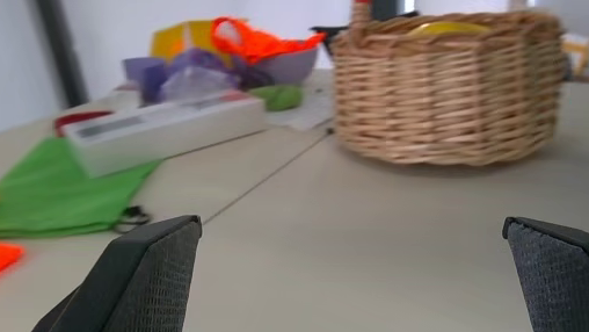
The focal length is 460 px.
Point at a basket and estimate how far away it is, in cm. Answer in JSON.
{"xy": [445, 88], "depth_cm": 33.3}
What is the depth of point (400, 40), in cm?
33.9
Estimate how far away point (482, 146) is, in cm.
34.8
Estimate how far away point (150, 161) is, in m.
0.436
